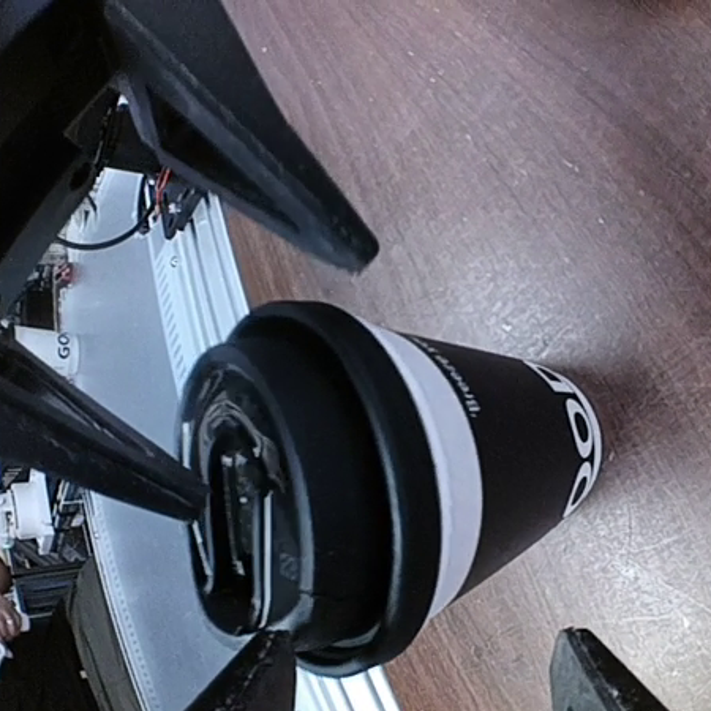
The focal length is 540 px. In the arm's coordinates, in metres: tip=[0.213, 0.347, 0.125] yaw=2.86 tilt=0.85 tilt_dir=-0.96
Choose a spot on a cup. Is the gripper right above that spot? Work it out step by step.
Cup: at (406, 465)
Going straight down, the gripper lands at: (631, 542)
Gap right in the image ≈ -0.001 m
Gap up in the image ≈ 0.039 m
Image right, in the arm's axes = (cos(yaw), sin(yaw)) = (cos(2.86), sin(2.86)) = (-0.961, 0.278)
Image up, in the arm's axes = (-sin(yaw), cos(yaw)) = (-0.278, -0.961)
Move = gap right × image right + gap up × image up = -0.001 × (-0.961, 0.278) + 0.039 × (-0.278, -0.961) = (-0.010, -0.038) m
Goal = tip + move = (0.213, 0.347) + (-0.010, -0.038) = (0.203, 0.309) m
Distance to move = √((-0.010)² + (-0.038)²) = 0.039 m
Lined up (within 0.02 m)? 0.039 ≥ 0.02, so no
